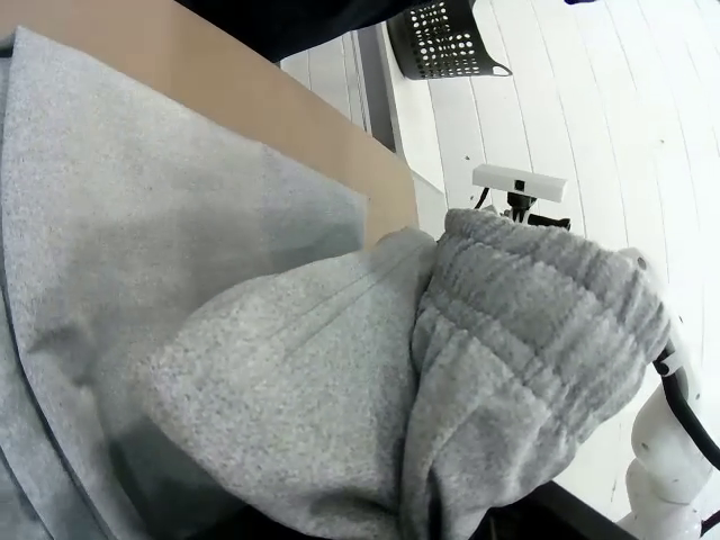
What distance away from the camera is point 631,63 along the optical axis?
1.340 metres

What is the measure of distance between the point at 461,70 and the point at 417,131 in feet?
0.604

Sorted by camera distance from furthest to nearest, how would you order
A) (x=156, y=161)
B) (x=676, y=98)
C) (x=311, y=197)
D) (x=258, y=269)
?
(x=676, y=98)
(x=311, y=197)
(x=258, y=269)
(x=156, y=161)

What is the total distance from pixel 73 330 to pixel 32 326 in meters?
0.019

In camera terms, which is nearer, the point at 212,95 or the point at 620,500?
the point at 212,95

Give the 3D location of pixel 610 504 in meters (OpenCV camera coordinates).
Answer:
(1.236, 1.124, 1.498)

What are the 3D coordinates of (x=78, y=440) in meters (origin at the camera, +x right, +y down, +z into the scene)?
(-0.106, 0.062, 0.118)

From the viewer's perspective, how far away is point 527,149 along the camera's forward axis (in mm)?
1531

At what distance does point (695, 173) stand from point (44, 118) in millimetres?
2076

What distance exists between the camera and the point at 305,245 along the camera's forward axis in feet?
1.032

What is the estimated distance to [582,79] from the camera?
1.420 meters

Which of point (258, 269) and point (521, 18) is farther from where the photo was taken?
point (521, 18)

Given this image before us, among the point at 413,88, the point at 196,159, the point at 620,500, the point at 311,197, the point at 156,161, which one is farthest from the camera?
the point at 620,500

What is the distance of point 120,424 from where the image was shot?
140 millimetres

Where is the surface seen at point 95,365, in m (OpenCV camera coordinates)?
(-0.105, 0.036, 0.136)

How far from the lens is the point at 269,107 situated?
286 mm

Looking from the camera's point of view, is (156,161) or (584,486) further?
(584,486)

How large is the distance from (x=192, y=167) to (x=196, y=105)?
0.040 meters

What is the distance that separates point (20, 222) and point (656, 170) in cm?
195.9

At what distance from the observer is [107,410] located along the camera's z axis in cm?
13.6

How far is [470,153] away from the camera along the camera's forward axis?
5.228 ft

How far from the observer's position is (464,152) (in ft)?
5.247

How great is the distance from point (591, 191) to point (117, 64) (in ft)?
5.710
